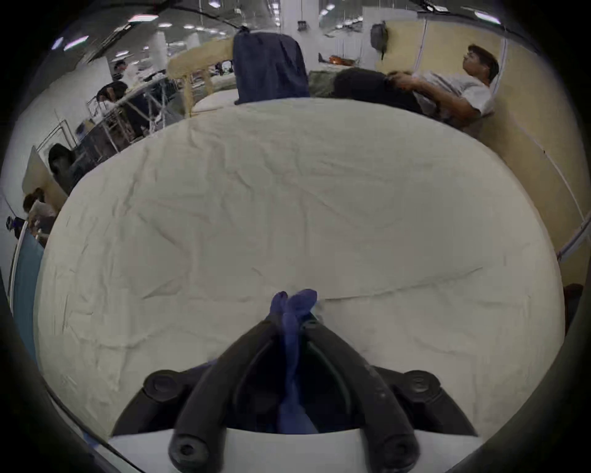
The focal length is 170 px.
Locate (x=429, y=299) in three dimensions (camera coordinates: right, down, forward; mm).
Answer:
(123, 57, 123)

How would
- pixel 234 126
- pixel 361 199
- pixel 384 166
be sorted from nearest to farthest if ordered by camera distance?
pixel 361 199 → pixel 384 166 → pixel 234 126

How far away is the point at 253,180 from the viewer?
199 millimetres

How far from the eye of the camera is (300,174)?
0.203m

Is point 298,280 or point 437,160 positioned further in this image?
point 437,160

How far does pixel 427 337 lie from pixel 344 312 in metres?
0.083

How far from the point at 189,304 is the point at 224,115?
42.5cm

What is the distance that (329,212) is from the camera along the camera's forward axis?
0.172 metres

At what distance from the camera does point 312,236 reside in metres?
0.159

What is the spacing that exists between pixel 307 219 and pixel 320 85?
144.4 centimetres

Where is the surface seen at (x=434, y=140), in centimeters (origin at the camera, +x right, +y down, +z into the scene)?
(33.7, -23.3, 29.1)

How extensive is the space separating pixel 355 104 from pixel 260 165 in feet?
1.240

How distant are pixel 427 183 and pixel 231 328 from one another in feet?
0.973

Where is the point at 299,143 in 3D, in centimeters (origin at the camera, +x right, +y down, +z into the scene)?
(0.5, -14.3, 24.3)

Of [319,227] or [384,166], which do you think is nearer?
[319,227]

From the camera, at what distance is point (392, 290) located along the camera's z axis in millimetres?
130

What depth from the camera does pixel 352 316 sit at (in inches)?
4.80

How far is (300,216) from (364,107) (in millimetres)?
426

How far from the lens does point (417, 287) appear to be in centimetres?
13.0

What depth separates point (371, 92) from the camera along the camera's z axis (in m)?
0.628

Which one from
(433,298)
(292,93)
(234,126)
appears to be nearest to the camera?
(433,298)

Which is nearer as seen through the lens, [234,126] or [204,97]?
[234,126]

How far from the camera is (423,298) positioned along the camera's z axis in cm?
12.4
